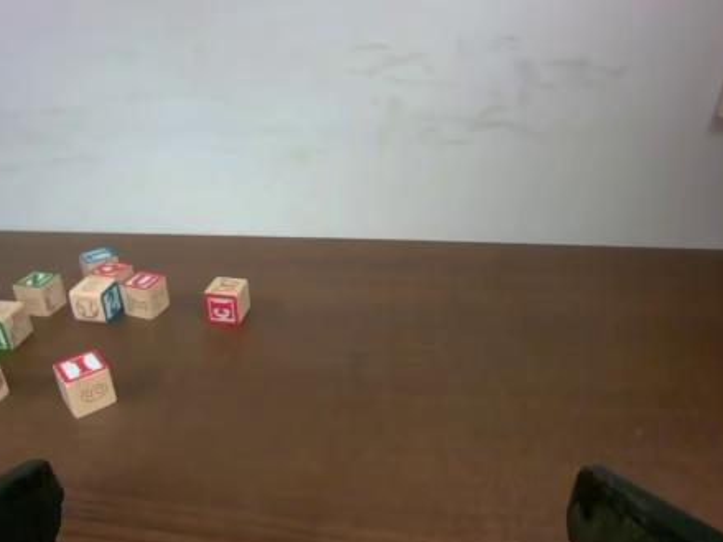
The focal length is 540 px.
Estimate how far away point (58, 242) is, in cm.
64.3
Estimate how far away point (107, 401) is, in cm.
37.6
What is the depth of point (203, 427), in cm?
35.6
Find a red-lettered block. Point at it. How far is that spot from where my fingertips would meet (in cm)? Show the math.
Where the fingertips would meet: pixel (310, 491), depth ≈ 9.5 cm
Red-lettered block: pixel (83, 373), depth ≈ 36.0 cm
Forward = object depth − fingertip depth = 36.0 − 9.5 = 26.5 cm
Right of the fingertips ≈ -15.4 cm
Down from the fingertips ≈ 1.8 cm
Straight-line distance = √(forward² + right² + down²) = √(26.5² + (-15.4)² + 1.8²) = 30.7 cm
